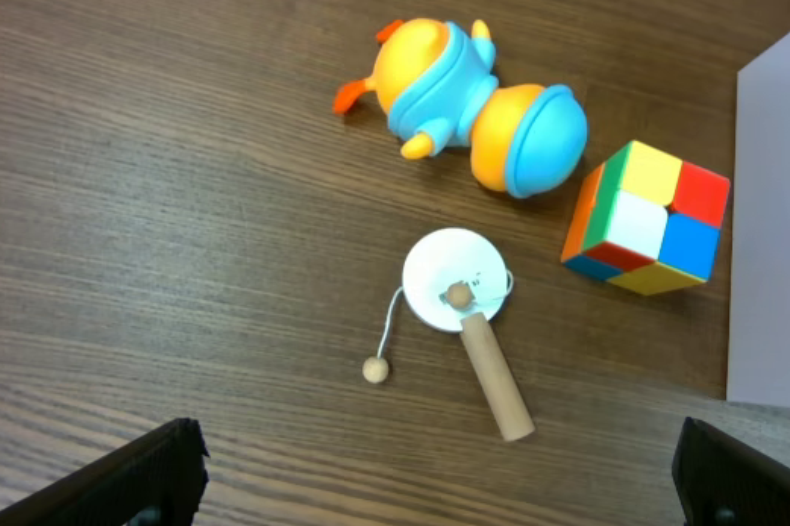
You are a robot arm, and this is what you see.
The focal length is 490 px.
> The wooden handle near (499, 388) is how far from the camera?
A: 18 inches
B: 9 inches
B
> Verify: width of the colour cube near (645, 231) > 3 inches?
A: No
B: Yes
A
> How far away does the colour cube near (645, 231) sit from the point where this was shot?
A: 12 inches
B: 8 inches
B
